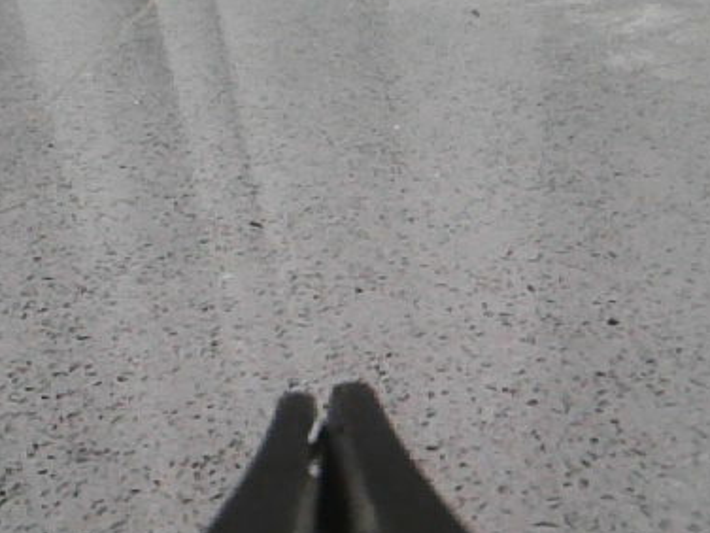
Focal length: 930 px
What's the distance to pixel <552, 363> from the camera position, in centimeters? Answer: That's 25.4 centimeters.
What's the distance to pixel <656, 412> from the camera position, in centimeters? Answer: That's 23.6 centimeters.
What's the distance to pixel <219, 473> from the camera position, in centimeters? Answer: That's 22.4 centimeters.
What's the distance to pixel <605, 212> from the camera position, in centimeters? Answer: That's 32.4 centimeters.
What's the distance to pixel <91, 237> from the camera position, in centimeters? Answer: That's 32.6 centimeters.
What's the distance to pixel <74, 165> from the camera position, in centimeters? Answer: That's 37.8 centimeters.
